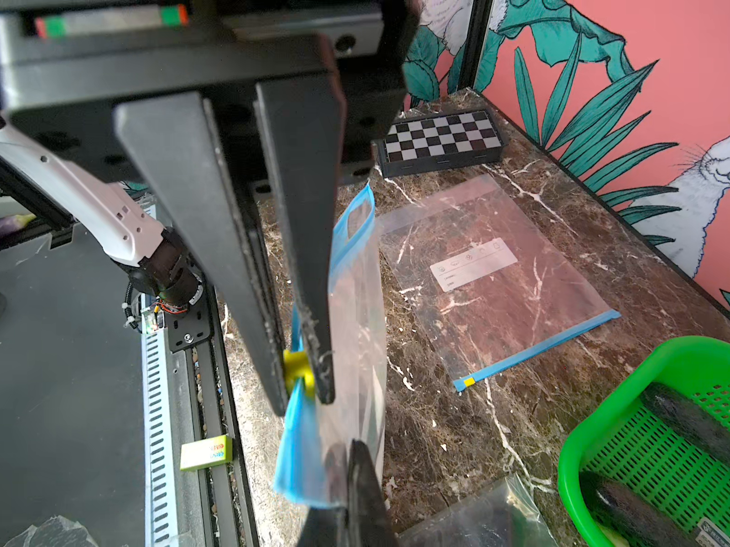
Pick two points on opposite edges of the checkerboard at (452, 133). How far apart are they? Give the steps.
Real size ≈ 22.4 cm
Edges: (384, 144), (493, 128)
Apparent size = √((493 - 384)² + (144 - 128)²) = 110 px
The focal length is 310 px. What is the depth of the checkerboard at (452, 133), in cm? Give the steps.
Depth = focal length × real size / apparent size = 310 × 22.4 / 110 = 63.1 cm
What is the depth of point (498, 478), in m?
0.38
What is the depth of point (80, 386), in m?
0.49
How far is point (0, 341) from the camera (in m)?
0.55
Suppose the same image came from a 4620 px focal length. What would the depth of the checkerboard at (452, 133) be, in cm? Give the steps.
Depth = focal length × real size / apparent size = 4620 × 22.4 / 110 = 940.8 cm
